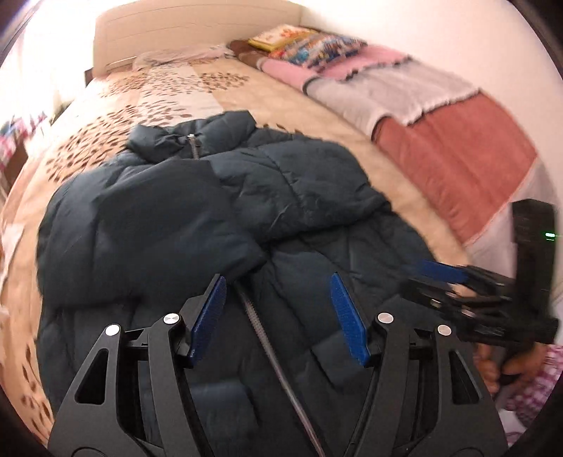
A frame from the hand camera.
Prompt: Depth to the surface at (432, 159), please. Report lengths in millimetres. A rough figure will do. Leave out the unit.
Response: 424

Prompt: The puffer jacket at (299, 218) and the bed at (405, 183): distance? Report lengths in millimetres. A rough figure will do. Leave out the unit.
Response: 354

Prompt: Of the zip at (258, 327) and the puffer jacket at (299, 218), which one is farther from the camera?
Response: puffer jacket

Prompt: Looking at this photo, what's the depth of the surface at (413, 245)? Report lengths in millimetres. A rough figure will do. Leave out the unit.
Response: 290

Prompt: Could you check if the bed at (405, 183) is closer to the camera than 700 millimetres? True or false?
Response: true

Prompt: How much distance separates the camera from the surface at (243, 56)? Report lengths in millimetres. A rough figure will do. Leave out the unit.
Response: 1034

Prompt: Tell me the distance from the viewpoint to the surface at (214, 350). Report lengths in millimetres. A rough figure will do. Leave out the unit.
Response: 153

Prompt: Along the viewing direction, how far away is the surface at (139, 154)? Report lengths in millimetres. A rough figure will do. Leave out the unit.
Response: 310

